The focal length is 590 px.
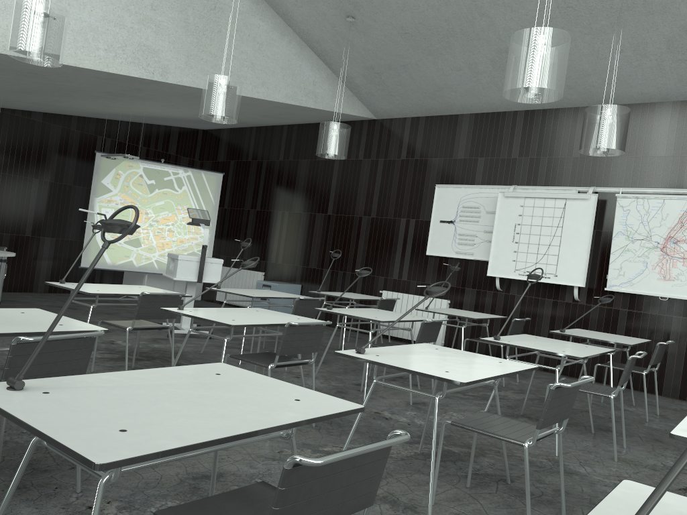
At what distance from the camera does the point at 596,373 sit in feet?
22.5

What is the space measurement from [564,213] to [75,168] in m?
7.42

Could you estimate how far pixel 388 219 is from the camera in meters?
8.75

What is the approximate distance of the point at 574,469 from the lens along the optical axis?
361 cm

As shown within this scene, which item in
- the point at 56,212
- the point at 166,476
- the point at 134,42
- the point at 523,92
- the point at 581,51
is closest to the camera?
the point at 166,476

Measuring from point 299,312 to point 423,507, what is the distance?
3008mm

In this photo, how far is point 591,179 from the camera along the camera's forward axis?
23.2 feet

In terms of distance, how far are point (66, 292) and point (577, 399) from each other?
7.84m

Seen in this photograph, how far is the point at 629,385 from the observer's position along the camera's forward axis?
6.66 metres

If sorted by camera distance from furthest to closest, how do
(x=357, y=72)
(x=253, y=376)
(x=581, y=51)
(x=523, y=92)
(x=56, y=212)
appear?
(x=56, y=212) > (x=357, y=72) > (x=581, y=51) > (x=523, y=92) > (x=253, y=376)

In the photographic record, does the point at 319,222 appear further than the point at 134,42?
Yes

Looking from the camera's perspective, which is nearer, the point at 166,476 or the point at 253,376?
the point at 253,376

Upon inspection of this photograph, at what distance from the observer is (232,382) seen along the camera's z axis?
1.99 meters

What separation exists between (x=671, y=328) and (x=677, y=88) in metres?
2.59

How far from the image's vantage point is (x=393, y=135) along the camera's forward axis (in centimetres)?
886

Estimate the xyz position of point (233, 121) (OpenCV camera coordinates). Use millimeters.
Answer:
(-1043, -1298, 5655)

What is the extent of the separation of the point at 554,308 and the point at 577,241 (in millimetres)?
880

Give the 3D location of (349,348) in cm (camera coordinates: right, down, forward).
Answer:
(8, 112, 733)

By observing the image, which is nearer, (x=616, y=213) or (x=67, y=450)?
(x=67, y=450)

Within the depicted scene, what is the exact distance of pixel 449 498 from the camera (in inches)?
115

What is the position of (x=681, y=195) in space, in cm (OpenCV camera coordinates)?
(368, -68, 649)

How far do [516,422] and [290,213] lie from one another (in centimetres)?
740

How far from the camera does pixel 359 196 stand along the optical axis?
29.9 feet
